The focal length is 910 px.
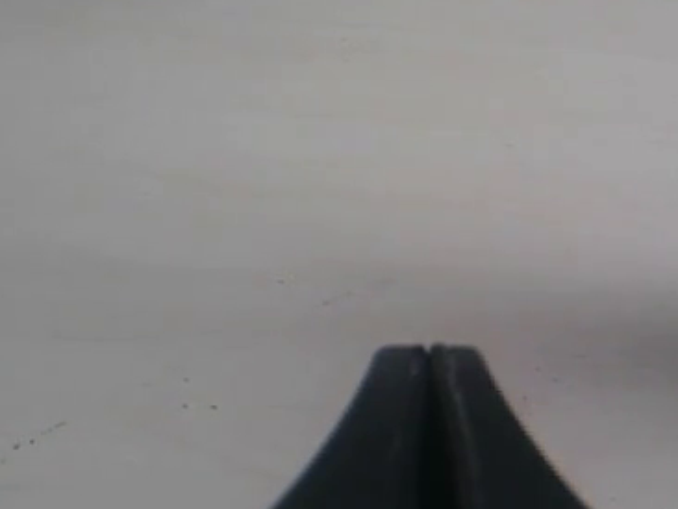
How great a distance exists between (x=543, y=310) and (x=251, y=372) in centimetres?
12.5

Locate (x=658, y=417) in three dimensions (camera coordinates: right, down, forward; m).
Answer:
(0.121, 0.062, 0.344)

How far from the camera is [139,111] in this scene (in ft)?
1.618

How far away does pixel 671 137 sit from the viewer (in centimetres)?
49.2

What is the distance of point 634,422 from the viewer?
0.341 metres

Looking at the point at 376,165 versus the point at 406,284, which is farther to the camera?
the point at 376,165

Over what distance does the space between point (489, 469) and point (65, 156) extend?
40.8 centimetres

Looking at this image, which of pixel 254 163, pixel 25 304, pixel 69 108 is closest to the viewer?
pixel 25 304

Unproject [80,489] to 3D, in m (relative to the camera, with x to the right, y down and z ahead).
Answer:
(-0.084, 0.076, 0.319)

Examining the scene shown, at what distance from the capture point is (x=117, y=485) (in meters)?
0.320

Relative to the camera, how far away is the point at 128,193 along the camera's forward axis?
0.439m

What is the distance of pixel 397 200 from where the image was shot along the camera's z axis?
0.441 metres

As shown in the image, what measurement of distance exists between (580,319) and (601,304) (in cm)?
1.4

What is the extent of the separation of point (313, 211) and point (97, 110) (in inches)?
5.62

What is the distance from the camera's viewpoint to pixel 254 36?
56.4 centimetres

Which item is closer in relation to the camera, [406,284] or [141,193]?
[406,284]

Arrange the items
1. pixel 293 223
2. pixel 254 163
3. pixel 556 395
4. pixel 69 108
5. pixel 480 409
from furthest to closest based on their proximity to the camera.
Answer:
1. pixel 69 108
2. pixel 254 163
3. pixel 293 223
4. pixel 556 395
5. pixel 480 409

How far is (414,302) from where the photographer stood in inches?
15.25

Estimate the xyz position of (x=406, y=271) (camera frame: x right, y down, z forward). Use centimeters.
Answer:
(3.0, 0.7, 40.2)

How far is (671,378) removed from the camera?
0.359m

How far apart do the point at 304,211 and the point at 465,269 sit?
0.269ft

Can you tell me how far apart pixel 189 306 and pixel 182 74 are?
190 mm

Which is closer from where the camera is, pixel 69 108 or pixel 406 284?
pixel 406 284
